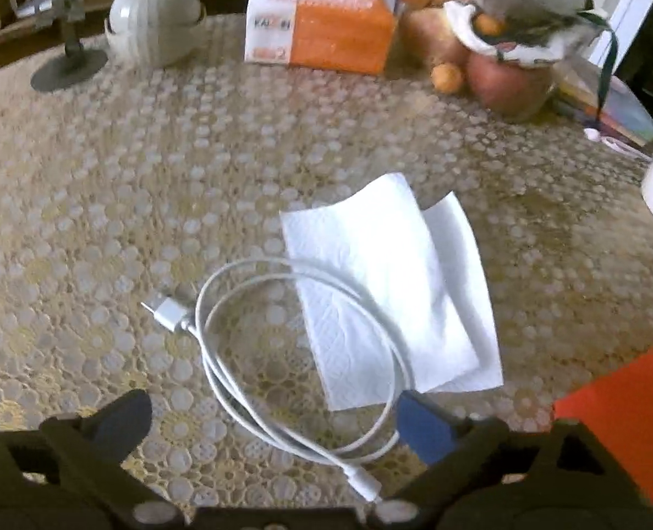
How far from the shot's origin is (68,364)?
0.598ft

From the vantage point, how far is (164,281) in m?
0.219

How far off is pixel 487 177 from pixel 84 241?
1.003 feet

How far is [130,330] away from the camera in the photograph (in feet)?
0.656

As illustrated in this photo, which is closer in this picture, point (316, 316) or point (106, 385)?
point (106, 385)

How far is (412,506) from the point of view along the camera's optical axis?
0.060 m

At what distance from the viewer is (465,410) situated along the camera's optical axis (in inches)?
8.25

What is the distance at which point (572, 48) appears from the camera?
0.999 ft

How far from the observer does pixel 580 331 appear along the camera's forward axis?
0.838ft

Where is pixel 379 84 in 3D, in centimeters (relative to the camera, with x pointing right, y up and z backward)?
(5.4, 17.3, -36.6)

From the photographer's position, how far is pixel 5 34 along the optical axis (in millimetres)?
1028

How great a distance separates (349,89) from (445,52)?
0.110 meters

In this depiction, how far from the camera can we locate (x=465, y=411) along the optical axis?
0.685 ft

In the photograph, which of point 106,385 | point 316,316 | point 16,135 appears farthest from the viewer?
point 16,135

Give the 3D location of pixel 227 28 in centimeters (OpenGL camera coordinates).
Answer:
(-10.0, 26.4, -39.0)

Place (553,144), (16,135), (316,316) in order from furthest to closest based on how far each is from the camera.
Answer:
(553,144) > (16,135) > (316,316)

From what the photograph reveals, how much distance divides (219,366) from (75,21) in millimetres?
360

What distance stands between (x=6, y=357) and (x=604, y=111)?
0.636 m

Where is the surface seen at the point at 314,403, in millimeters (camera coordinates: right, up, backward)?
(-5, -69, -196)

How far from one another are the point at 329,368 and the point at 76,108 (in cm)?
30.1

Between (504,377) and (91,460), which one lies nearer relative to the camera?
(91,460)

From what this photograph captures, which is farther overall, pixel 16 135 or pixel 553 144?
pixel 553 144

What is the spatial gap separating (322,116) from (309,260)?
0.144 meters
